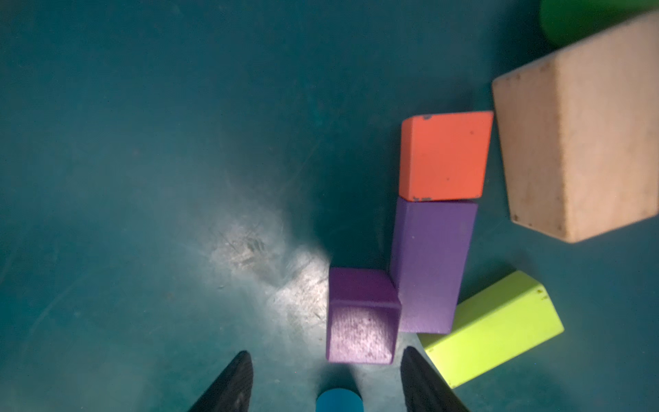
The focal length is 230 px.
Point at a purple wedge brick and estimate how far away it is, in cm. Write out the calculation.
Location: (433, 228)
Edges: (423, 332), (437, 201)
Size in pixels = √((437 − 423)² + (332 − 201)²) = 132 px
Physical size ≈ 5.9 cm
Distance = focal length × physical size ÷ size in pixels = 230 × 5.9 ÷ 132 = 10.3 cm
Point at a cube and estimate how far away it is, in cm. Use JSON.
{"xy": [577, 103], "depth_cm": 6.9}
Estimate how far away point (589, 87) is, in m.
0.068
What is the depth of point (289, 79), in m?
0.095
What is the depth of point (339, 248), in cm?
11.6
